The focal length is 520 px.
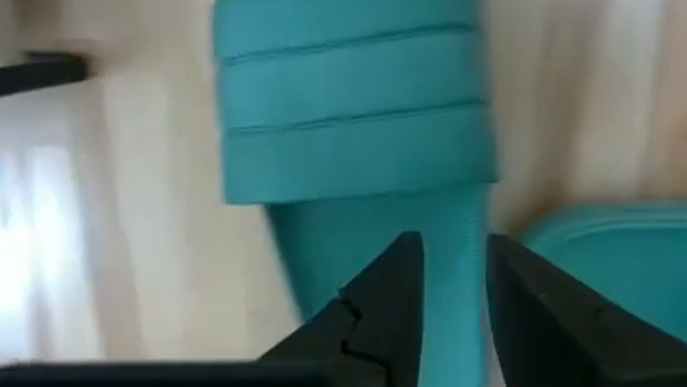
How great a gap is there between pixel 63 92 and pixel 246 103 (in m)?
0.128

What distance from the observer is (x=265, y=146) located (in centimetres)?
17.1

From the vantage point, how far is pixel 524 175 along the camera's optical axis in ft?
0.706

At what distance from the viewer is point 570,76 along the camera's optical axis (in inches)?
7.79

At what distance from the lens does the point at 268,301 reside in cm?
26.6

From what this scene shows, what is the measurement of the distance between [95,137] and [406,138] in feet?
0.556

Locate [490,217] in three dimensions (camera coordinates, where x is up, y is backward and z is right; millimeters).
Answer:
(-11, -224, 65)

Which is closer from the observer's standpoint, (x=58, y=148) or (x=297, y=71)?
(x=297, y=71)

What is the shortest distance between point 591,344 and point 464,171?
0.329 ft

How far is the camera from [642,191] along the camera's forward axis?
0.205 metres

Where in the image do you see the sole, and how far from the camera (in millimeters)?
(355,95), 159 millimeters

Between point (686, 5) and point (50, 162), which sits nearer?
point (686, 5)

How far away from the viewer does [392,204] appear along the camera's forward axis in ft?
0.650

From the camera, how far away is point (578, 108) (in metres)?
0.201

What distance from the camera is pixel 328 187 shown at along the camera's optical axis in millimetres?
164

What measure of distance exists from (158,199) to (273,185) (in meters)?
0.112

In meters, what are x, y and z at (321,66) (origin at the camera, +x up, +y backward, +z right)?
(0.040, -0.162, -0.006)

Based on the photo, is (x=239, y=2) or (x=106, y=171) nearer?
(x=239, y=2)
